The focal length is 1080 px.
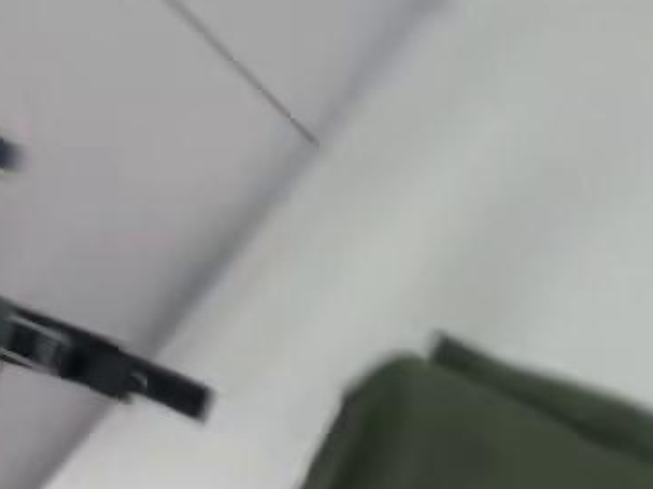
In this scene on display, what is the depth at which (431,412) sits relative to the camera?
548 millimetres

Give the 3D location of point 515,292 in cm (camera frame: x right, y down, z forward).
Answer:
(10.2, 2.6, 58.2)

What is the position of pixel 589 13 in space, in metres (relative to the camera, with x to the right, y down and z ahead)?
(0.177, -0.156, 0.738)

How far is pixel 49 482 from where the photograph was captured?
0.882 m

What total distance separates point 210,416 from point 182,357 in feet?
0.381

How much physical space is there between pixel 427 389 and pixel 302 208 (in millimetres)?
346

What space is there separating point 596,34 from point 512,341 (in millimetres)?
252

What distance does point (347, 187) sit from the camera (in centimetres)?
84.5

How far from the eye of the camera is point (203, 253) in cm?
94.6

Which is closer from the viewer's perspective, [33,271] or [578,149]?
[578,149]

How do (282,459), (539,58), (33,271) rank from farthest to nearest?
1. (33,271)
2. (539,58)
3. (282,459)

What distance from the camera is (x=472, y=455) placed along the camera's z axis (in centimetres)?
50.8

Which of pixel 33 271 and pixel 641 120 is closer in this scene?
pixel 641 120

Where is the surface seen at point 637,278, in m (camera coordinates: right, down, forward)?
(0.149, 0.016, 0.516)

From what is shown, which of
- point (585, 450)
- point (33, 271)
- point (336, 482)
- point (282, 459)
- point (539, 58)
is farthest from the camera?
point (33, 271)

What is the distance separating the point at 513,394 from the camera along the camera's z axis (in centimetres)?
51.8

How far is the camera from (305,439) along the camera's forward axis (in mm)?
643

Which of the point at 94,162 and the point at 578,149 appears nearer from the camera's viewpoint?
the point at 578,149

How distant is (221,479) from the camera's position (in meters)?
0.685

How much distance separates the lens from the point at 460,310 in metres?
0.611

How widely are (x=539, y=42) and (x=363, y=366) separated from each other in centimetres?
27.4

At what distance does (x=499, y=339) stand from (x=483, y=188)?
0.148m

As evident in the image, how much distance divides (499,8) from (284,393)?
363mm
